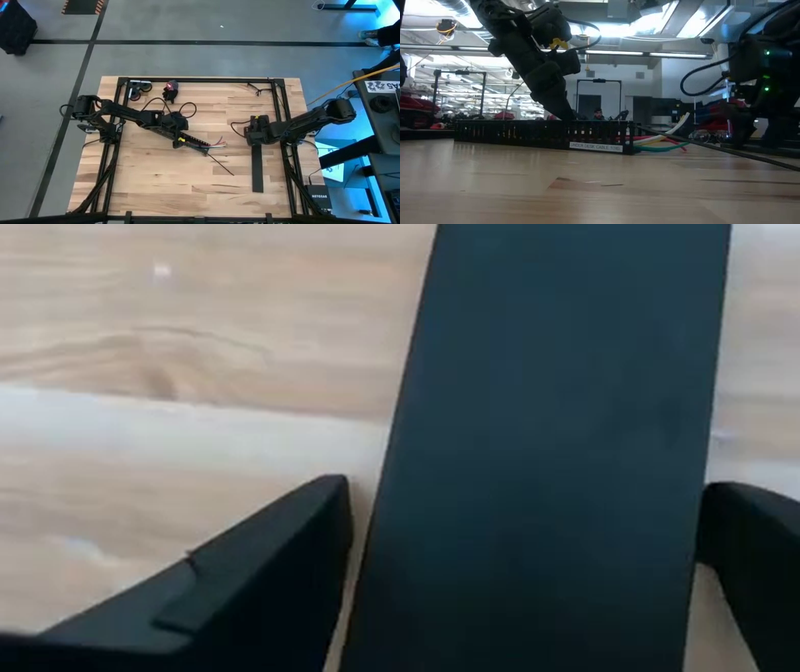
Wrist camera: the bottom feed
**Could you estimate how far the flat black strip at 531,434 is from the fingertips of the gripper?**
0.6 inches

